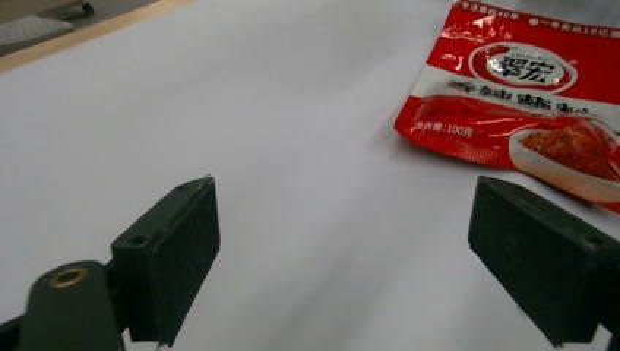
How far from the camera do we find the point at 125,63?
1.025 ft

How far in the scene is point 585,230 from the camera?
0.067 metres

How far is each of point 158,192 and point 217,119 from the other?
0.252 ft

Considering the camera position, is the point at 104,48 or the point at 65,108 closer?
the point at 65,108

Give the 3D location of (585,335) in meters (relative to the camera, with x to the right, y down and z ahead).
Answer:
(0.059, 0.034, 0.067)

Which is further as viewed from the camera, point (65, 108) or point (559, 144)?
point (65, 108)

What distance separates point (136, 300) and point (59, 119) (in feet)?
0.890

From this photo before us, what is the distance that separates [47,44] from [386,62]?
0.398 metres

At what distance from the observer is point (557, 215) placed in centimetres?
7.4

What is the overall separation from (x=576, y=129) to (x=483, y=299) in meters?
0.124

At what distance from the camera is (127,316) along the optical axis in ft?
0.216

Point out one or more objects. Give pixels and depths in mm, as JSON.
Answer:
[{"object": "red seasoning packet", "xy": [524, 103], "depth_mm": 248}]

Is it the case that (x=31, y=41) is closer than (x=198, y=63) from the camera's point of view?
No

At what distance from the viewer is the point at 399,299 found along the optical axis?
6.38 inches

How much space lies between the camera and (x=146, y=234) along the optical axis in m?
0.066

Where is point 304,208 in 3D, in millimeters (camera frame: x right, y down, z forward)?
(-2, 21, 199)

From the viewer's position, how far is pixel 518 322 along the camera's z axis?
15.3cm

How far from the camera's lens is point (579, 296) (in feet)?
0.212
